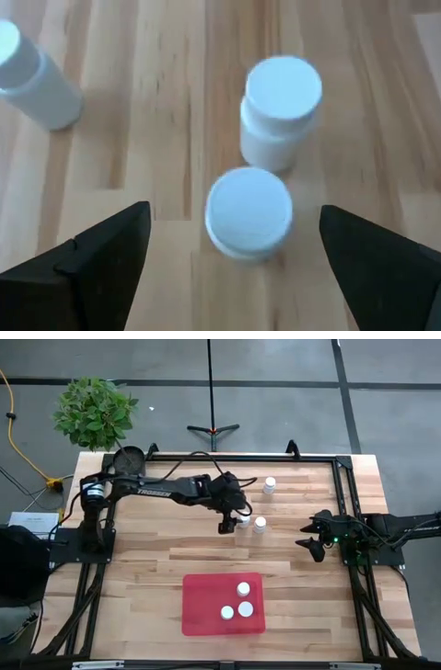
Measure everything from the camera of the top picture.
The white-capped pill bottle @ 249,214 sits 12.1cm from the camera.
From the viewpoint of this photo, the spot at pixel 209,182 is 19.9cm away.
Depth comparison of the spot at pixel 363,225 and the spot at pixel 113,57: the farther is the spot at pixel 113,57.
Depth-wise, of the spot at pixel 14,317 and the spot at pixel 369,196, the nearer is the spot at pixel 14,317.
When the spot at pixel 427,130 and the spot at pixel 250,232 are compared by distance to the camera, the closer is the spot at pixel 250,232.
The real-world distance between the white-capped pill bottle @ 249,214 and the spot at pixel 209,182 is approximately 8.1cm.
